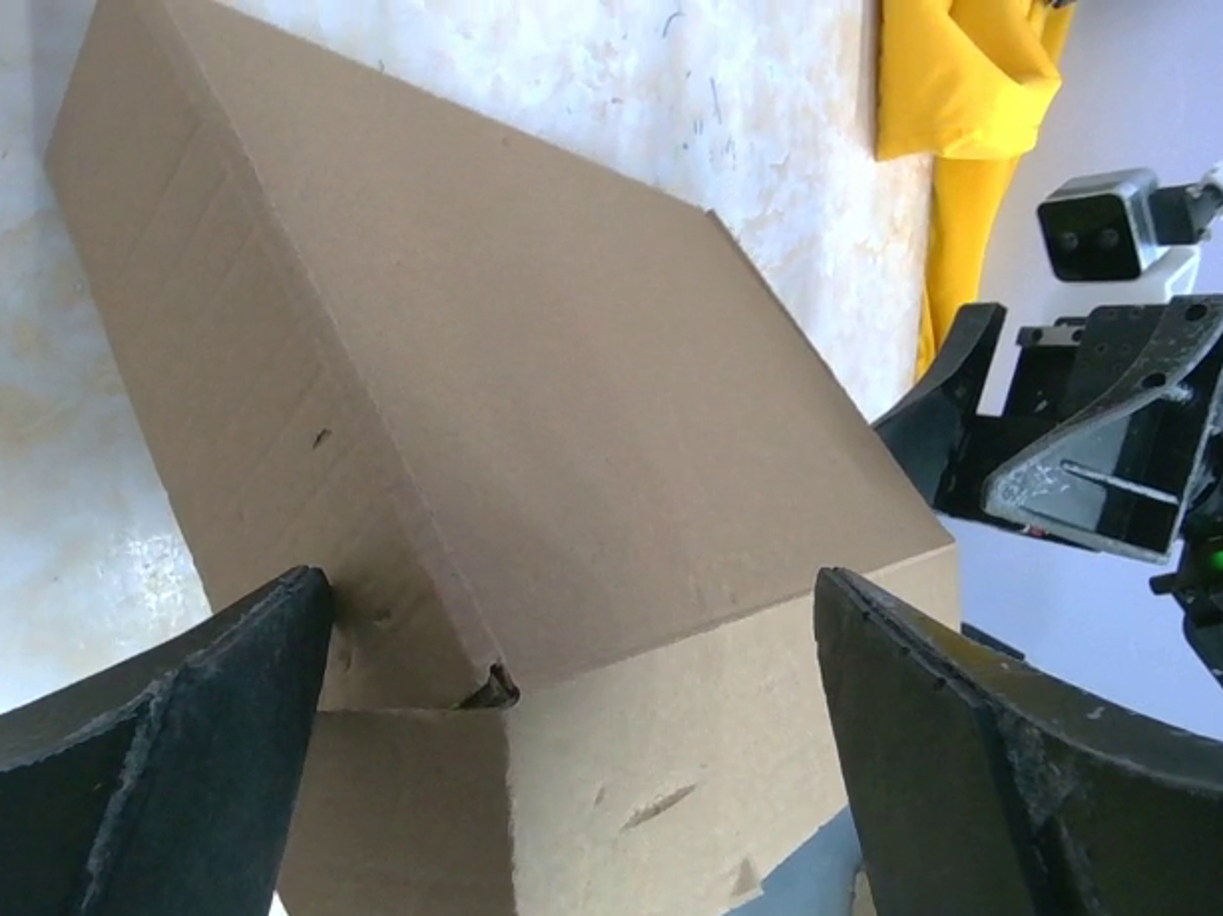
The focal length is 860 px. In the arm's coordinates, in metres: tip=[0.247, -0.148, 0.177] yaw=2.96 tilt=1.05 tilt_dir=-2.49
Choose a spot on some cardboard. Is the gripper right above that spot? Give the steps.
Cardboard: pixel (492, 403)
Where the gripper would land: (573, 589)
Offset right in the image ~ 0.011 m (measured parallel to the ground, though from here the point appears left of the landing spot)
Offset up in the image ~ 0.029 m
Image right, in the arm's axes = (cos(yaw), sin(yaw)) = (cos(2.96), sin(2.96)) = (-0.984, 0.181)
Image up, in the arm's axes = (-sin(yaw), cos(yaw)) = (-0.181, -0.984)
Move = offset right * image right + offset up * image up = 0.011 * (-0.984, 0.181) + 0.029 * (-0.181, -0.984) = (-0.016, -0.027) m
Target = tip + move = (0.247, -0.148) + (-0.016, -0.027) = (0.231, -0.175) m
Distance to move = sqrt((-0.016)**2 + (-0.027)**2) = 0.031 m
Lined up (within 0.02 m)? 0.031 >= 0.02, so no
